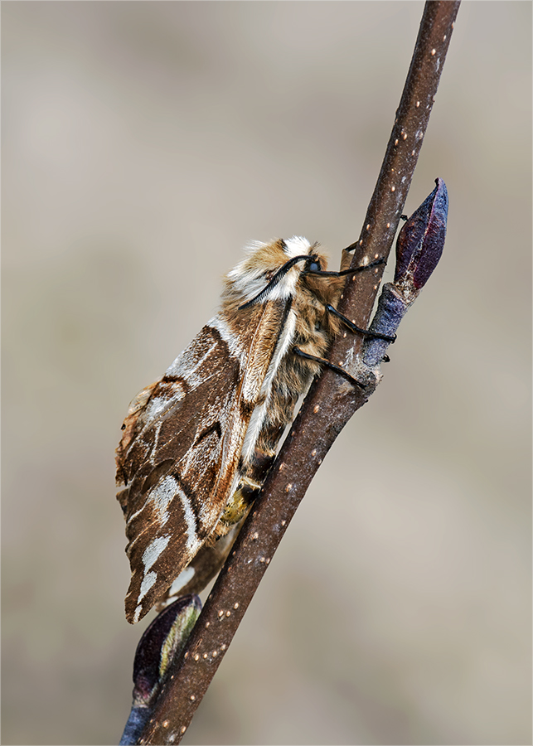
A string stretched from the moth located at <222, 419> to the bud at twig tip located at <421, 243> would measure 0.9 inches.
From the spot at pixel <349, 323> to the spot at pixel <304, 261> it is 0.5 inches.
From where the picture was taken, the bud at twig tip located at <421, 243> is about 2.1 inches away.
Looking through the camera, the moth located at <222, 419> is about 2.6 inches away.
